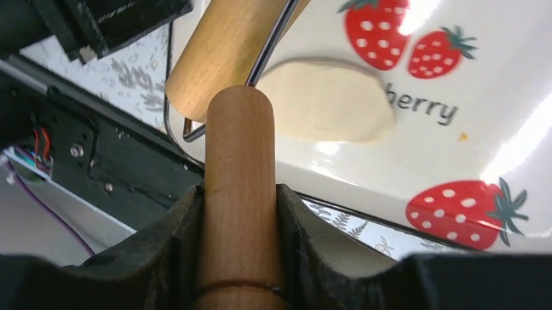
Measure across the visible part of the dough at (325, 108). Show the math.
True span: about 6.6 cm
Endpoints: (324, 140), (327, 60)
Apparent span = sqrt((327 - 324)^2 + (140 - 60)^2) = 80 px
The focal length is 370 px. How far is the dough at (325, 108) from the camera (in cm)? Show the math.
Depth = focal length * true span / apparent span = 370 * 6.6 / 80 = 30.5 cm
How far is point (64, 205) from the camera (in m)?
0.469
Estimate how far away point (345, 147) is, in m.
0.312
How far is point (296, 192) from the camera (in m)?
0.346
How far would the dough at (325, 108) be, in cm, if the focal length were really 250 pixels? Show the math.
Depth = focal length * true span / apparent span = 250 * 6.6 / 80 = 20.6 cm
